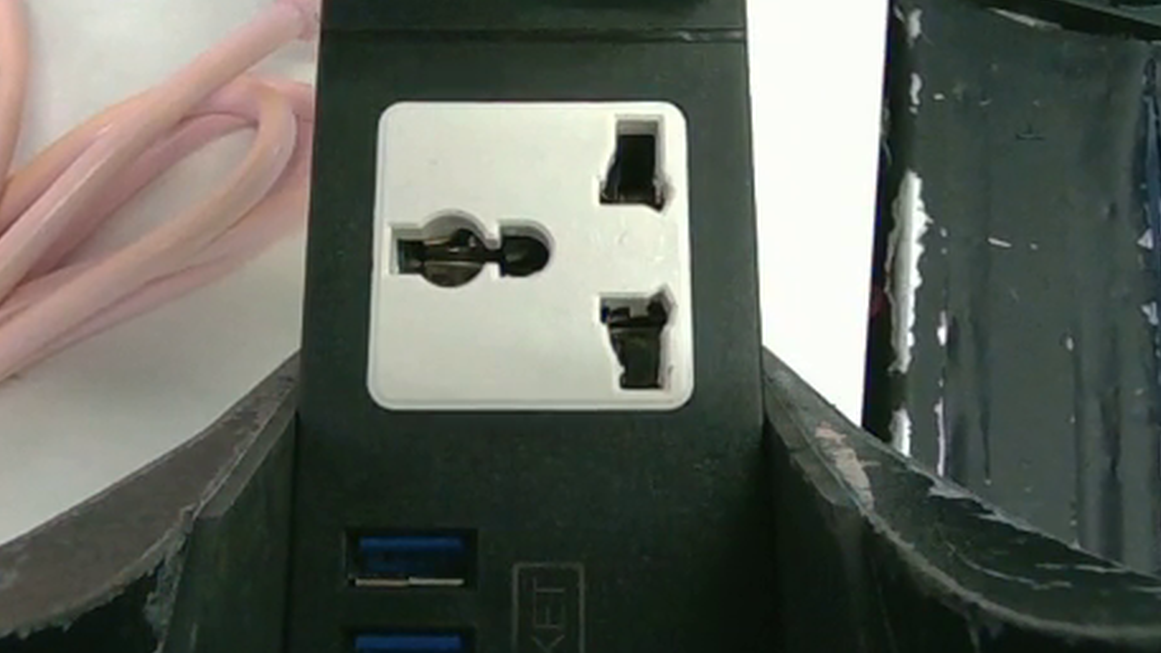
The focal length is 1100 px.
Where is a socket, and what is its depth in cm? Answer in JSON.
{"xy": [532, 224], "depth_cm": 11.8}
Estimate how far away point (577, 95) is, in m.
0.12
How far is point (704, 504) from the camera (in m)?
0.11
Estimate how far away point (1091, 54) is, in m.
0.27
